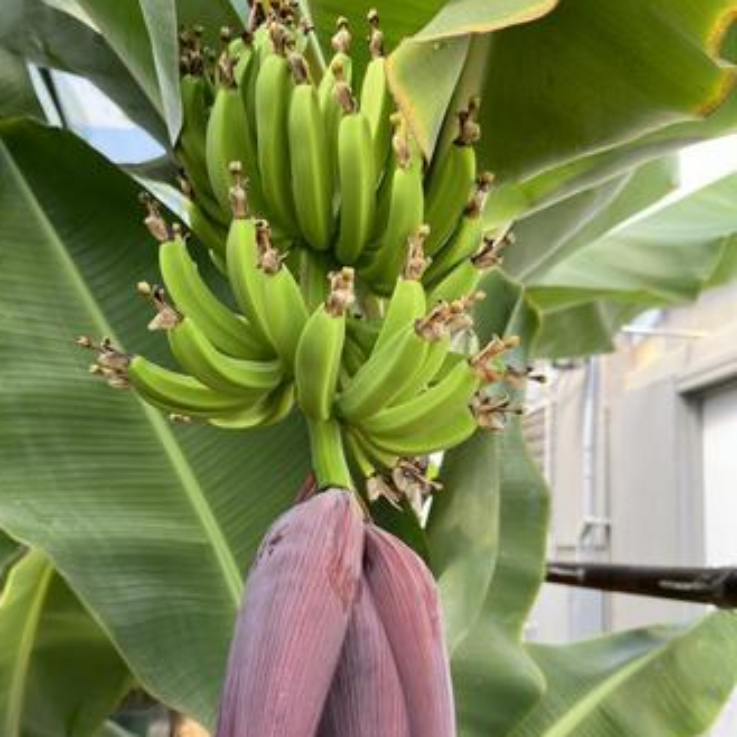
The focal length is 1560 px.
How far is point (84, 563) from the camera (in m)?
1.069
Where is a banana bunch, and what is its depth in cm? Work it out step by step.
Pixel: (323, 263)
Opposite edges: (252, 7), (395, 496)
Apparent size = √((395 − 252)² + (496 − 7)²) = 509 px
Physical size ≈ 31.5 cm
Depth = focal length × physical size / apparent size = 1560 × 31.5 / 509 = 96.5 cm
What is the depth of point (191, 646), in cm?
109.1
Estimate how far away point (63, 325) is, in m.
1.135
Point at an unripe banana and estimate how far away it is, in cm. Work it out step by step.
Pixel: (274, 133)
Opposite edges: (274, 30), (281, 225)
Apparent size = √((281 − 274)² + (225 − 30)²) = 195 px
Physical size ≈ 12.3 cm
Depth = focal length × physical size / apparent size = 1560 × 12.3 / 195 = 98.4 cm
